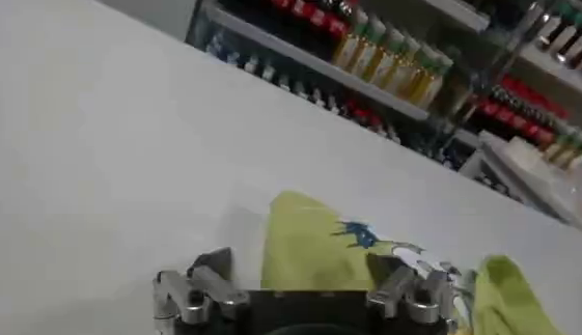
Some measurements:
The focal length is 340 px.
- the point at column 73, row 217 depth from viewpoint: 194 millimeters
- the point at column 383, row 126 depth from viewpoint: 1489 millimeters
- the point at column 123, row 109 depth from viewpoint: 307 millimeters
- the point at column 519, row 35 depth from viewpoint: 1098 millimeters
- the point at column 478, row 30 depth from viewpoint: 1237 millimeters
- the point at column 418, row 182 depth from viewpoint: 504 millimeters
